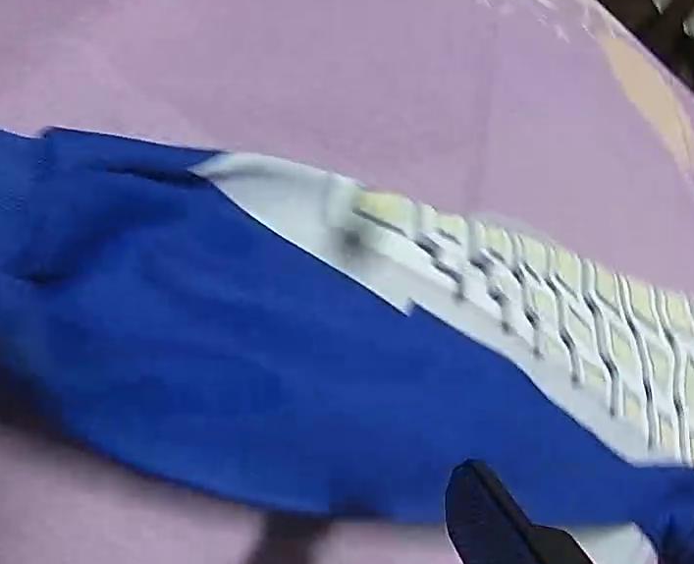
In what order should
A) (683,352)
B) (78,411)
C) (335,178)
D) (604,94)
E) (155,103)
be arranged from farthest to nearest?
(604,94)
(683,352)
(335,178)
(155,103)
(78,411)

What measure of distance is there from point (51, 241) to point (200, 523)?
7.7 cm

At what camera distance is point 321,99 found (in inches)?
9.59

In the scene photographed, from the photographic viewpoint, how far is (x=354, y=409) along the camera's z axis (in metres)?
0.155

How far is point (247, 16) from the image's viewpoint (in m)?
0.252

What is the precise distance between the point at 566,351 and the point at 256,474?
0.523ft

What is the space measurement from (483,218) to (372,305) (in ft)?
0.311

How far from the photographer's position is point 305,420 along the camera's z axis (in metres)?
0.146

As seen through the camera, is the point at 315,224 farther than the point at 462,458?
Yes

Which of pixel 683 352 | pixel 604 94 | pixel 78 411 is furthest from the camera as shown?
pixel 604 94

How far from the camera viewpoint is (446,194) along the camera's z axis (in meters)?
0.254

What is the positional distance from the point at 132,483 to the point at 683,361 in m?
0.293

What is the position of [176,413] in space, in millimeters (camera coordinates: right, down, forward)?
(-38, 30, 131)

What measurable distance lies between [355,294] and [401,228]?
0.159 feet

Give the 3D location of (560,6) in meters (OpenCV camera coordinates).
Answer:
(0.219, -0.260, 0.518)

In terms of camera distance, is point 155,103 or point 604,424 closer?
point 155,103

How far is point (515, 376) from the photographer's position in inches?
8.27

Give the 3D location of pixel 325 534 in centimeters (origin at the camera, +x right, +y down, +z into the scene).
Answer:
(-0.4, 6.6, 15.1)

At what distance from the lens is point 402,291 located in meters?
0.206

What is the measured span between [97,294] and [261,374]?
44 mm

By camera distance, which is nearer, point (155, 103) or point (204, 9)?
point (155, 103)

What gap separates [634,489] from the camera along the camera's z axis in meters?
0.209

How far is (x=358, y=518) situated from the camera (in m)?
0.159
